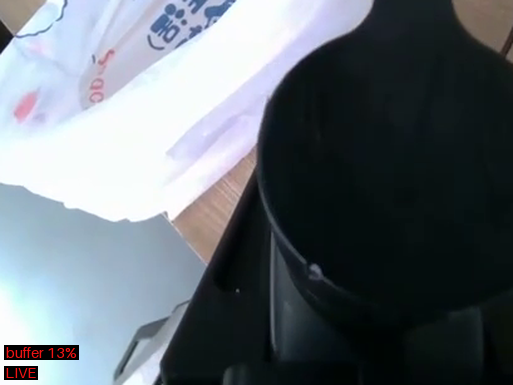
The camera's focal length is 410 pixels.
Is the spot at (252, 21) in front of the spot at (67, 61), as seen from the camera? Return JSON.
{"value": true}

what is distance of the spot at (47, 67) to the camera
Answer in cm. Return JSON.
{"value_cm": 33.3}

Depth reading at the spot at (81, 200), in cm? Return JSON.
{"value_cm": 33.1}

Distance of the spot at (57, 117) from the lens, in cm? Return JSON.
{"value_cm": 34.3}

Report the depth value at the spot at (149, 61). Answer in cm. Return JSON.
{"value_cm": 36.1}

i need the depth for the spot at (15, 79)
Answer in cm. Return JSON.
{"value_cm": 33.0}

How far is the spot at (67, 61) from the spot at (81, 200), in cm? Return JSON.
{"value_cm": 10.8}

